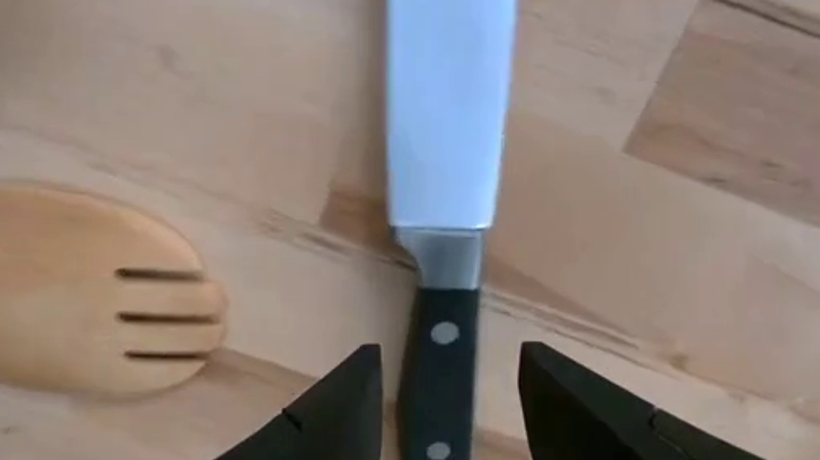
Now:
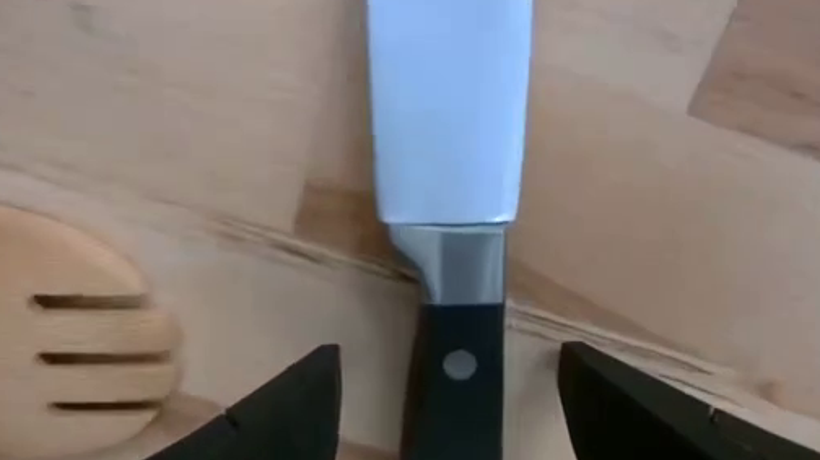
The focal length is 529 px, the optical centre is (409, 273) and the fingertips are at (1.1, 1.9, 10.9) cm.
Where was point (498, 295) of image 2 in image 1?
[475, 282]
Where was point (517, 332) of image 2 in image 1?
[487, 309]
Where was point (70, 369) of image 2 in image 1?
[142, 327]
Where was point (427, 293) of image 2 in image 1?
[422, 279]
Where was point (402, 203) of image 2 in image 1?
[407, 211]
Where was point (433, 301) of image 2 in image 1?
[427, 285]
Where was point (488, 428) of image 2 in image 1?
[463, 380]
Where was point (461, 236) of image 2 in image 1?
[450, 238]
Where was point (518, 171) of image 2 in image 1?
[494, 192]
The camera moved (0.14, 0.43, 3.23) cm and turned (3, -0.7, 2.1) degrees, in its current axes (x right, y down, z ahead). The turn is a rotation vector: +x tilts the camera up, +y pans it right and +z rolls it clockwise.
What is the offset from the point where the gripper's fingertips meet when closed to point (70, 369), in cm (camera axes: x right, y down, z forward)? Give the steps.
Same point in image 1: (142, 327)
Lens distortion: small
Without the rotation = (142, 327) rotated by (-3, 0.7, -2.1) degrees = (151, 364)
Disparity in x = 151 - 70 = 81 px
Pixels from centre = 151 - 409 = -258 px
Depth = (focal length × move right - pixels from centre × move ahead) / disparity = (529 × 0.14 - (-258) × 3.23) / 81 = (74.06 - (-833.34)) / 81 = 907.4 / 81 = 11.2 cm
Right of the camera = (x - centre x) × depth / focal length = (70 - 409) × 11.2 / 529 = -7.2 cm
Down from the camera = (y - centre y) × depth / focal length = (369 - 273) × 11.2 / 529 = 2.0 cm
Offset = (right, down, depth) - fingertips = (-7.2, 2.0, 11.2) - (1.1, 1.9, 10.9) = (-8.3, 0.1, 0.3) cm
Would closing now pinch that exact spot? no
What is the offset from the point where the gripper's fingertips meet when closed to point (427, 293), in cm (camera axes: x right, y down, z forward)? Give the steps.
Same point in image 1: (422, 279)
Lens distortion: small, but the shift is too small to rely on once the turn is undone
Depth ≈ 9.5 cm
Right of the camera = (x - centre x) × depth / focal length = (427 - 409) × 9.5 / 529 = 0.3 cm
Down from the camera = (y - centre y) × depth / focal length = (293 - 273) × 9.5 / 529 = 0.4 cm
Offset = (right, down, depth) - fingertips = (0.3, 0.4, 9.5) - (1.1, 1.9, 10.9) = (-0.8, -1.5, -1.4) cm
Would closing now pinch that exact spot? no
